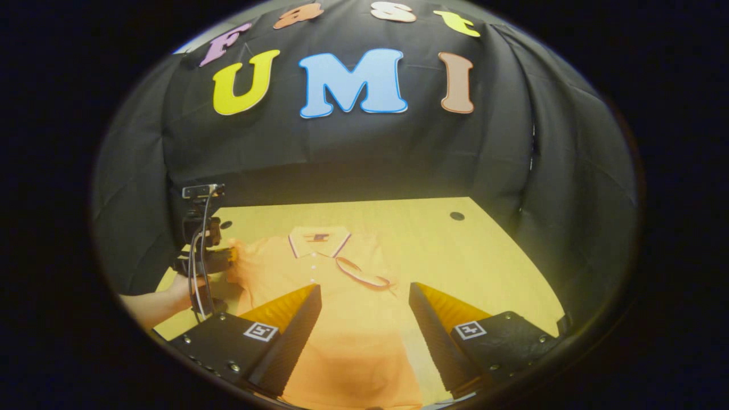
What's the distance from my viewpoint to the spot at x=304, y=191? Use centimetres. 64.3 cm.
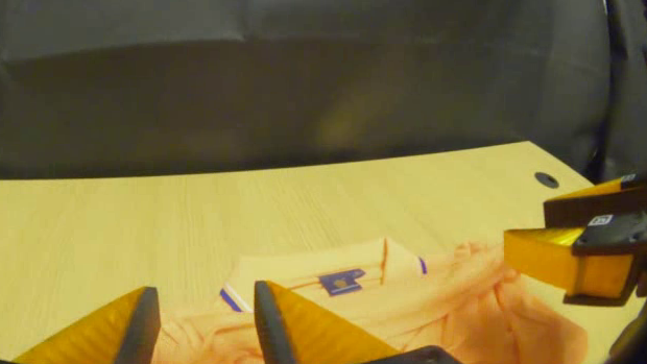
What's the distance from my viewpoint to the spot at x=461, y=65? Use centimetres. 47.1 cm.
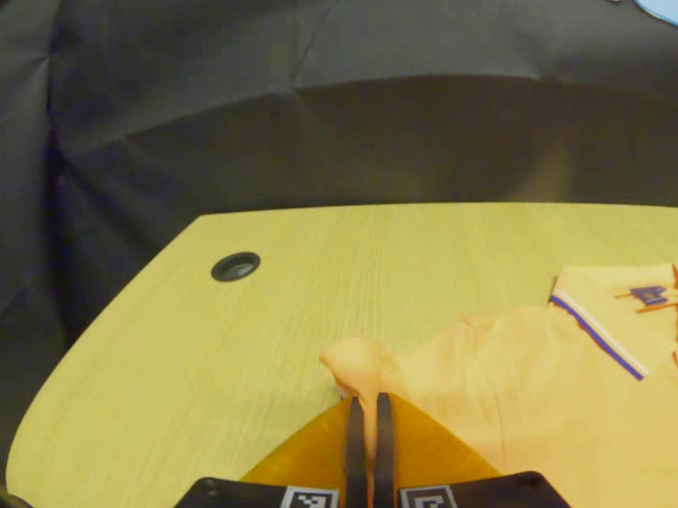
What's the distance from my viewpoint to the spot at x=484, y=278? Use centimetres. 27.2 cm.
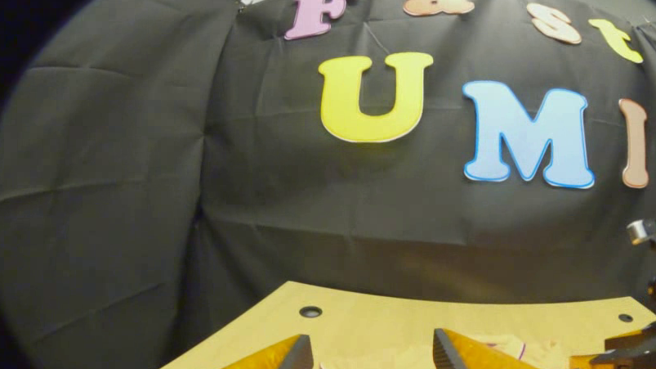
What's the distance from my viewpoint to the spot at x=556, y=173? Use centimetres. 51.6 cm.
